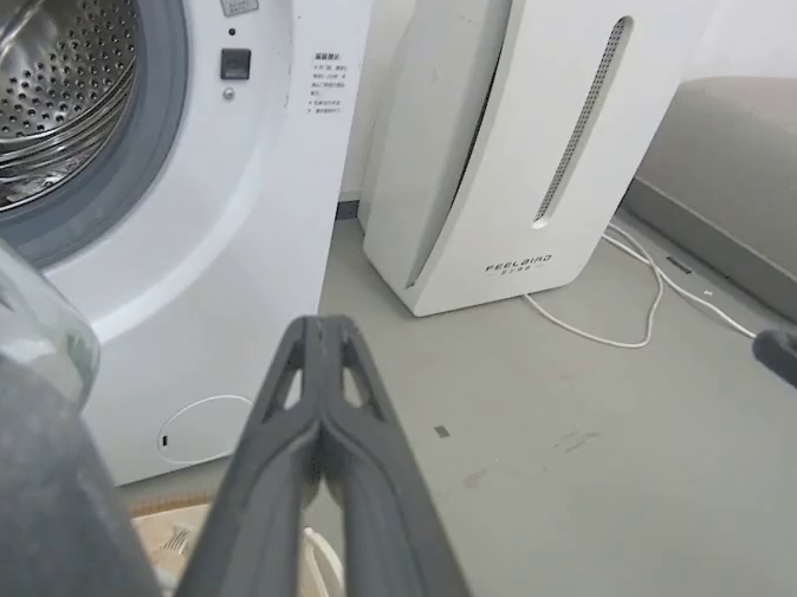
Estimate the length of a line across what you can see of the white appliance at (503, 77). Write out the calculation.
Physical size ~ 40.0 cm
Edges: (400, 49), (658, 121)
Size in pixels = sqrt((658 - 400)**2 + (121 - 49)**2) = 268 px
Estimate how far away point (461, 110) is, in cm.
76.1
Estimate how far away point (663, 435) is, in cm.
84.3
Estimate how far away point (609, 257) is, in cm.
123.2
